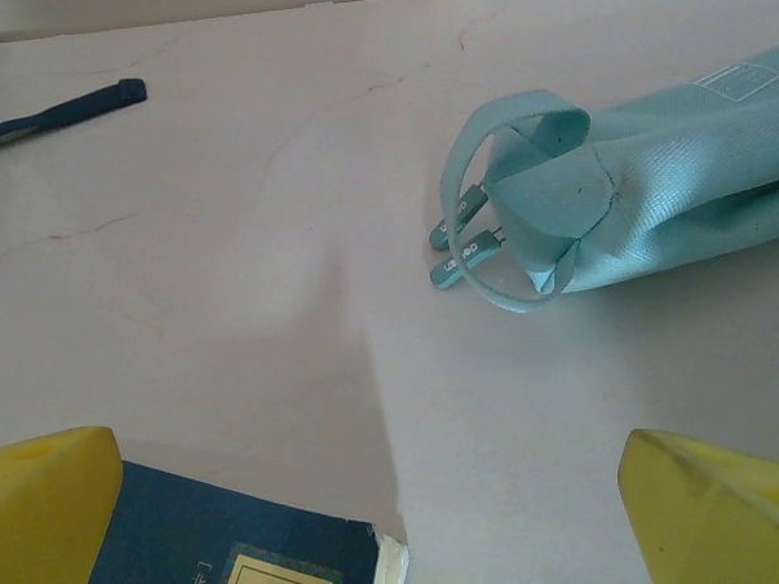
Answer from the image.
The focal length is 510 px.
Prompt: Someone sees this photo reflected in a mirror. Which half, right or left, should they look at to find the book at 177,529?
[1] left
[2] right
Response: [2] right

Prompt: As a diptych made by cutting this image in two, which panel omits the book at 177,529, right or left?
[1] left
[2] right
Response: [2] right

